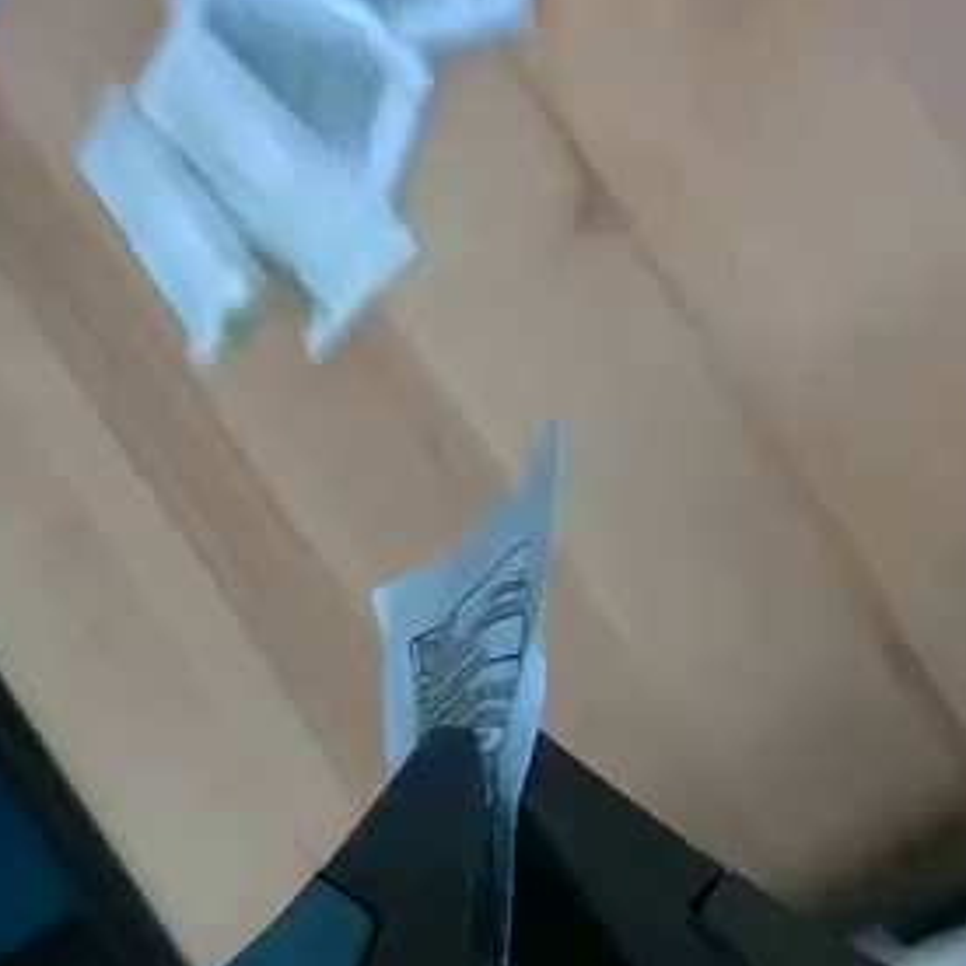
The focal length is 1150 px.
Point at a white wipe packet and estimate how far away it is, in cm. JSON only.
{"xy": [201, 264], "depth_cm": 22.6}
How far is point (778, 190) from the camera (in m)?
0.180
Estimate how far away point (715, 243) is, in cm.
18.6
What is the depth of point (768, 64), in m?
0.176
